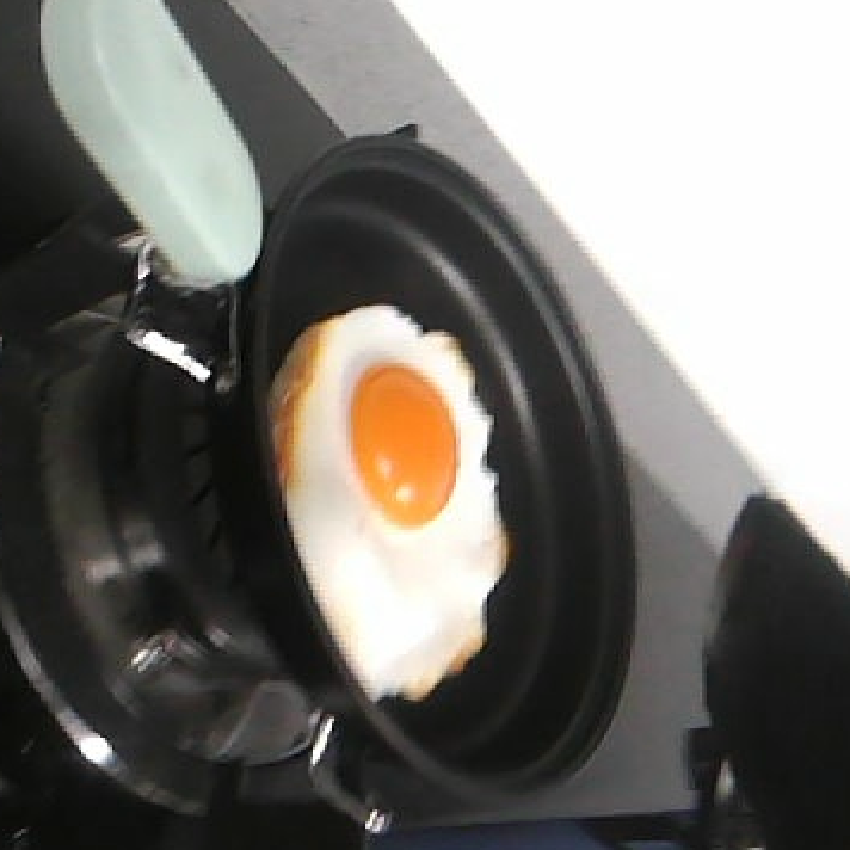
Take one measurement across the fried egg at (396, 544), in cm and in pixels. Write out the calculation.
Actual size ≈ 9.8 cm
Edges: (365, 306), (417, 699)
Size in the image = √((417 − 365)² + (699 − 306)²) = 396 px
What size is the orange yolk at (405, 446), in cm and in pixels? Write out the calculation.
Actual size ≈ 4.1 cm
Edges: (405, 366), (405, 526)
Size in the image = 526 − 366 = 160 px
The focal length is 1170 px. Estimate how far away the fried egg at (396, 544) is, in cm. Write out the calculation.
Depth = focal length × actual size / size in the image = 1170 × 9.8 / 396 = 29.0 cm
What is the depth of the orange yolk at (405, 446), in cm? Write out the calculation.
Depth = focal length × actual size / size in the image = 1170 × 4.1 / 160 = 30.0 cm
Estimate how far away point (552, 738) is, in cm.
29.4
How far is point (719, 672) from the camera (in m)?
0.10
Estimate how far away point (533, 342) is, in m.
0.37
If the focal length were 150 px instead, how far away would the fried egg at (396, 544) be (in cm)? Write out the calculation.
Depth = focal length × actual size / size in the image = 150 × 9.8 / 396 = 3.7 cm
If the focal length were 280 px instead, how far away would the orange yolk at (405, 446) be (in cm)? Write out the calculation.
Depth = focal length × actual size / size in the image = 280 × 4.1 / 160 = 7.2 cm
